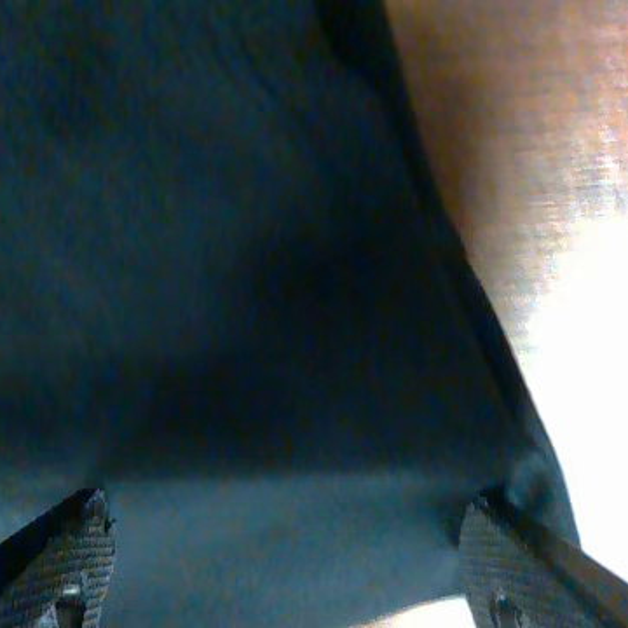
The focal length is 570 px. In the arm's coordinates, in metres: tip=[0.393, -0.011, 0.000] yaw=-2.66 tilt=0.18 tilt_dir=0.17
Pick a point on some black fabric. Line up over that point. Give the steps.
Black fabric: pixel (100, 259)
Going straight down, the gripper lands at: (286, 512)
Gap right in the image: about -0.028 m
Gap up in the image: about 0.043 m
Image right, in the arm's axes = (cos(yaw), sin(yaw)) = (cos(-2.66), sin(-2.66)) = (-0.886, -0.463)
Image up, in the arm's axes = (-sin(yaw), cos(yaw)) = (0.463, -0.886)
Move = gap right * image right + gap up * image up = -0.028 * (-0.886, -0.463) + 0.043 * (0.463, -0.886) = (0.045, -0.025) m
Target = tip + move = (0.393, -0.011) + (0.045, -0.025) = (0.438, -0.036) m
Distance to move = sqrt(0.045^2 + (-0.025)^2) = 0.051 m
Lined up to begin with (within 0.02 m)? 0.051 >= 0.02, so no
